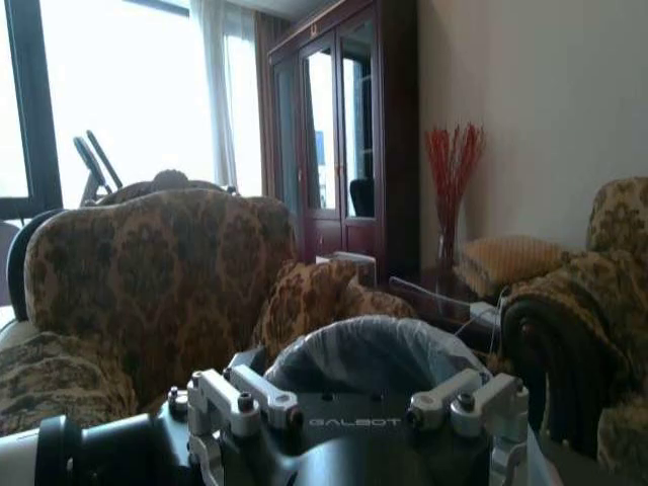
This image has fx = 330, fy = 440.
- From where this photo was taken, how far away is the spot at [141, 341], in m? A rough figure will do. Reply in plain English.
- It's 1.2 metres away.
- From this vantage point, how far off is the spot at [147, 96], in m? A rough figure will do. Reply in plain English.
- 3.1 metres from the camera.
- Judging from the image, how far is the spot at [58, 53] from the spot at [141, 341], in m? A rough figure will do. Reply in plain English.
- Around 2.6 metres, point to point.
- Distance of the spot at [257, 68] from camera < 3 metres? (Y/N)
- N
- Tell me the distance between the camera and the spot at [576, 111]. In m, please. A rough figure will do. Reply in plain English.
- Maybe 1.8 metres.
